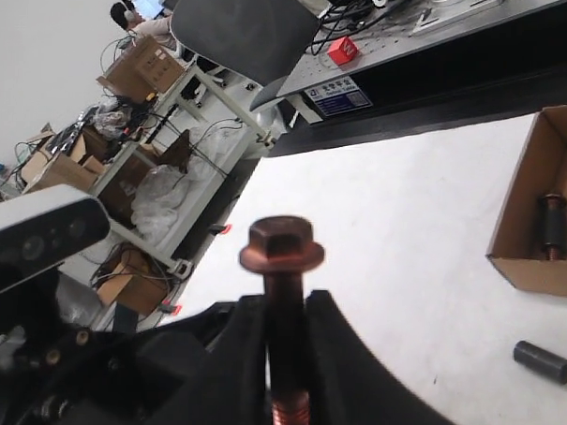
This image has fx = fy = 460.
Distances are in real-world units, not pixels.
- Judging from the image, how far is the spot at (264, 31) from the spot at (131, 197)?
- From the spot at (264, 31) to the spot at (131, 197) it is 147 cm.
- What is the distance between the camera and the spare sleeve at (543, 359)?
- From where the picture was taken, the spare sleeve at (543, 359) is about 32 cm away.
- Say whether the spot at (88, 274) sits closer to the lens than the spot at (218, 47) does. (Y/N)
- N
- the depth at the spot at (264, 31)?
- In camera coordinates, the spot at (264, 31) has a depth of 129 cm.
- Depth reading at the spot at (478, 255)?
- The picture puts the spot at (478, 255) at a depth of 42 cm.
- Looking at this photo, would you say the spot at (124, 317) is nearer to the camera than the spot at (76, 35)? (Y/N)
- Y
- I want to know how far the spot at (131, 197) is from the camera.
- The distance from the camera to the spot at (131, 197) is 247 cm.
